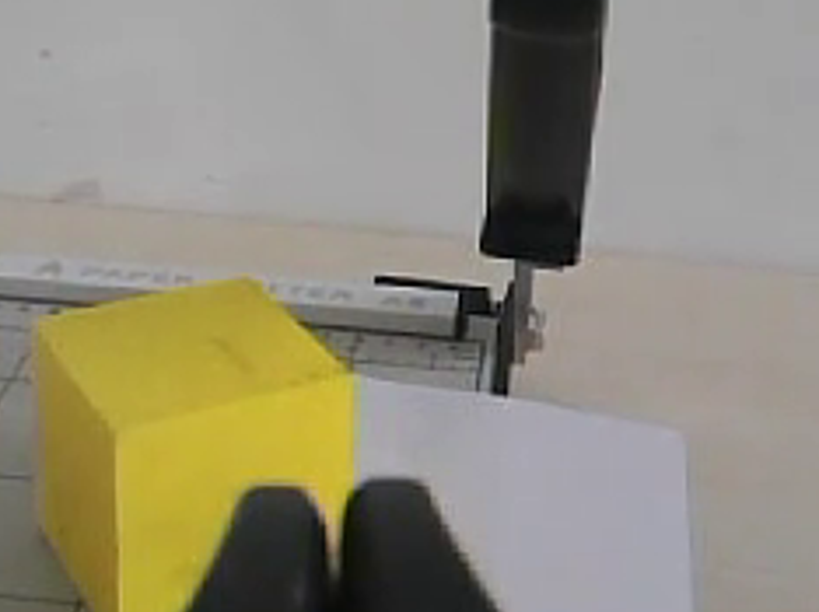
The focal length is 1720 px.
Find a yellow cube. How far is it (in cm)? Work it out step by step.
Pixel: (194, 393)
Endpoints: (40, 466), (351, 466)
Span in the image = 351 − 40 = 311 px
Physical span ≈ 7.9 cm
Depth = focal length × physical span / span in the image = 1720 × 7.9 / 311 = 43.7 cm
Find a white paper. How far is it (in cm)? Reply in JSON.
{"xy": [561, 505], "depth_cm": 46.5}
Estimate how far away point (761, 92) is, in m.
0.670
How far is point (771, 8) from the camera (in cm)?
65.7
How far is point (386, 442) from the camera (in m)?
0.496
